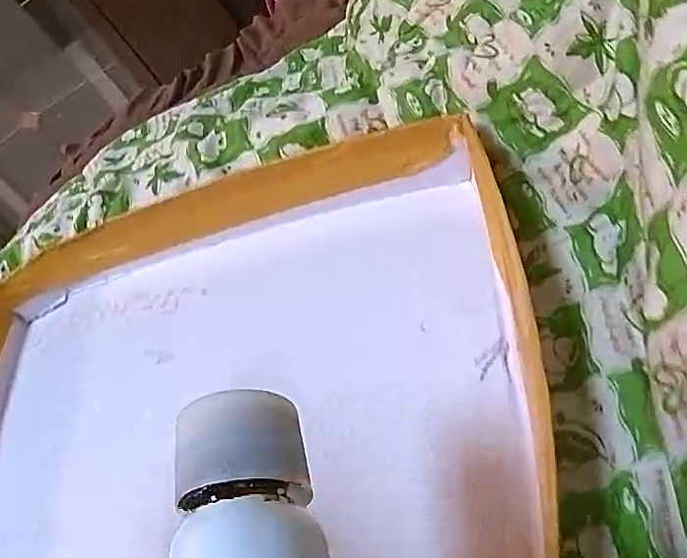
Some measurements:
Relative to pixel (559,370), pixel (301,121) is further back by 4.1 inches.
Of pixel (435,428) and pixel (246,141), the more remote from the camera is pixel (246,141).
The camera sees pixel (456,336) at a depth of 9.9 inches.
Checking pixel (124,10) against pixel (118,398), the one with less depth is pixel (118,398).
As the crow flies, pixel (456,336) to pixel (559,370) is 1.8 inches.
